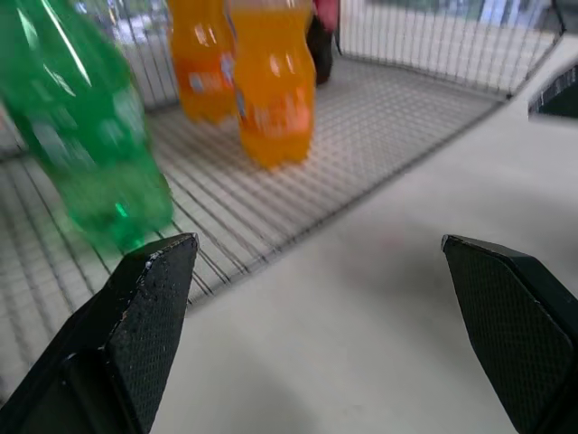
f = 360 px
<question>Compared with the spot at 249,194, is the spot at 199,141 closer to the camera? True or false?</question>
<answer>false</answer>
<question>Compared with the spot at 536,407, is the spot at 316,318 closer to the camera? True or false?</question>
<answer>false</answer>
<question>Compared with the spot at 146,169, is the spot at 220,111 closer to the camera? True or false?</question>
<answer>false</answer>
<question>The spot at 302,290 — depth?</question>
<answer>The distance from the camera to the spot at 302,290 is 193 mm.</answer>
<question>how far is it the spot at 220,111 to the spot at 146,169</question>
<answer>The estimated distance from the spot at 146,169 to the spot at 220,111 is 158 mm.</answer>
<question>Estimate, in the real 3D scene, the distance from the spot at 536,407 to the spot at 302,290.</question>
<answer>Measured point to point, the spot at 536,407 and the spot at 302,290 are 135 mm apart.</answer>
